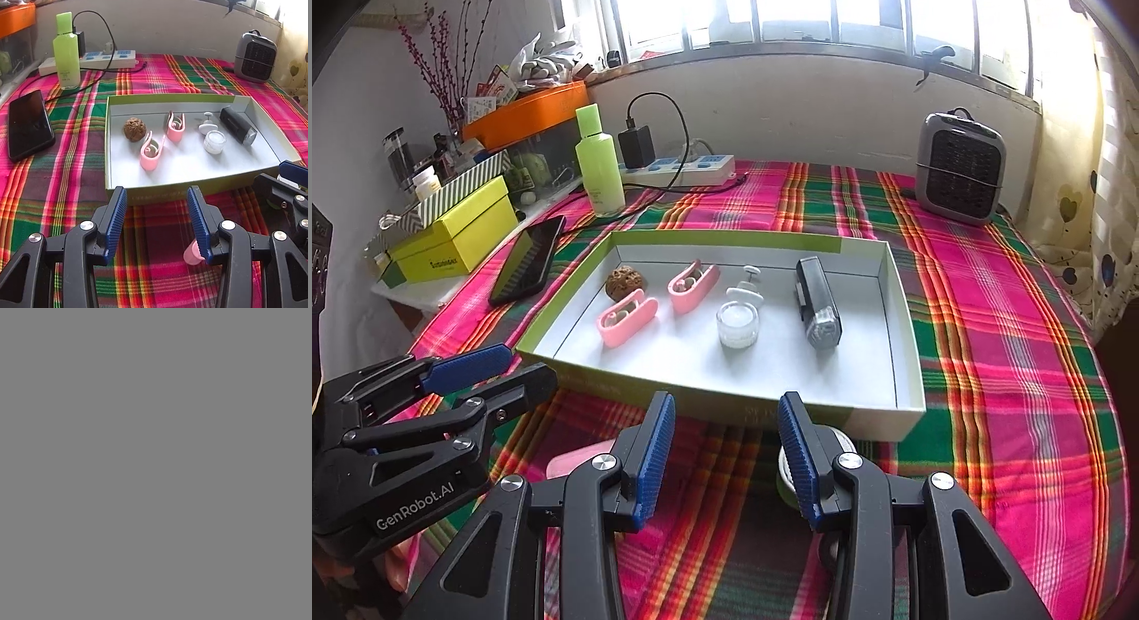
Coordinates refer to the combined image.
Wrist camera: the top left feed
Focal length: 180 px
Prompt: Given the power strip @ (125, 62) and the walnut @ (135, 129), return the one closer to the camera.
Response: walnut

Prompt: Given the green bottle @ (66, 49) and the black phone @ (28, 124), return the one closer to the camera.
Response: black phone

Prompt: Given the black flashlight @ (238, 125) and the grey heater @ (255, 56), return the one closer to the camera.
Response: black flashlight

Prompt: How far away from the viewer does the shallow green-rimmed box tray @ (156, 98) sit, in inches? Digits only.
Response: 9.9

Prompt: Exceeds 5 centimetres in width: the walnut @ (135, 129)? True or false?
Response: false

